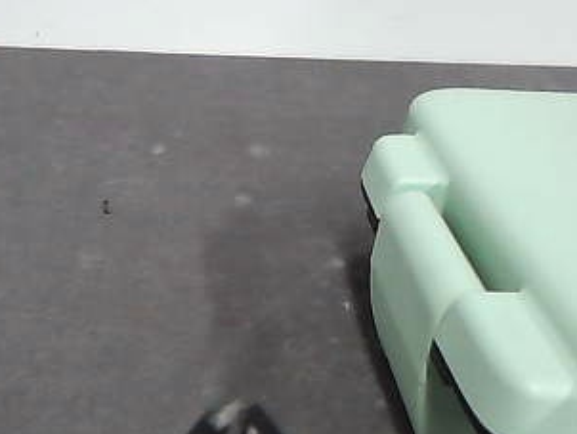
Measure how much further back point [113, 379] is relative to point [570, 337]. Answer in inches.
About 3.6 in

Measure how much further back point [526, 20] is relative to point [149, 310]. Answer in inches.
About 14.5 in

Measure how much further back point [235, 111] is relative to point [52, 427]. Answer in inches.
About 11.7 in

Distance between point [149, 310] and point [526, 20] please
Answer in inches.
About 19.5 in

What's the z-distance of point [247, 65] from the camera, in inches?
About 27.3 in

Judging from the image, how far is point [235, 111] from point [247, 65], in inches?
About 3.9 in

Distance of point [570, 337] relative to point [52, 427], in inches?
About 7.0 in

